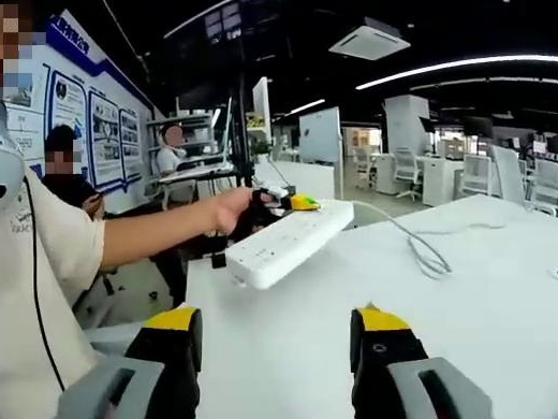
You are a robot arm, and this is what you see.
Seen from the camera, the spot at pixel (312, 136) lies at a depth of 2.70 m.
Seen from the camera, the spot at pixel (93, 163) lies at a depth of 1.75 m.
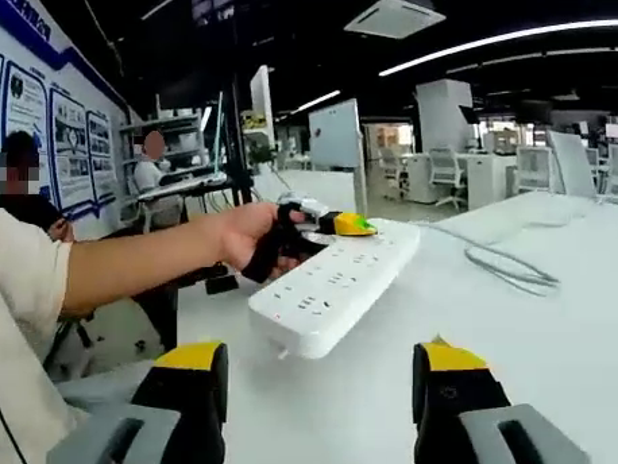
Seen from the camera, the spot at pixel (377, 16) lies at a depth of 2.44 m.
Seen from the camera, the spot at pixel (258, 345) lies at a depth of 0.27 m.
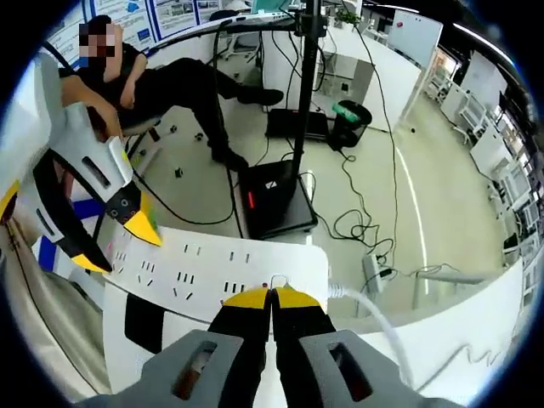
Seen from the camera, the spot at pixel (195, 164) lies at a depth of 1.18 m.
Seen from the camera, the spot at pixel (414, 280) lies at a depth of 0.76 m.
